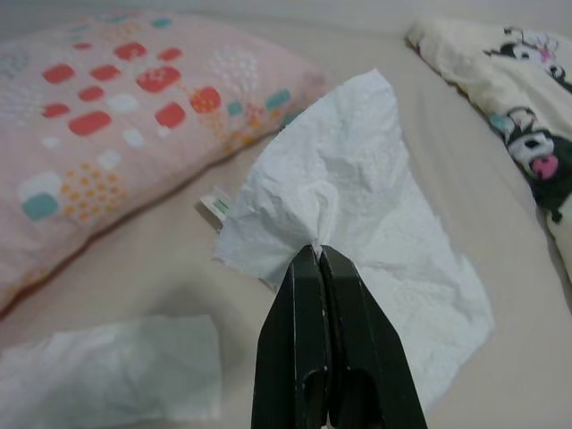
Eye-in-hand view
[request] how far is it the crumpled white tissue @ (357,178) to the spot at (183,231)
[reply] approx. 32.8 cm
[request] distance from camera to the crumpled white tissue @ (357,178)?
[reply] approx. 12.4 cm
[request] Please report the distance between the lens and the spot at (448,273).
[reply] approx. 14.4 cm
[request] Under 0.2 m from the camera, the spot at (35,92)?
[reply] no
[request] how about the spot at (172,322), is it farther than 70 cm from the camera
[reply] no
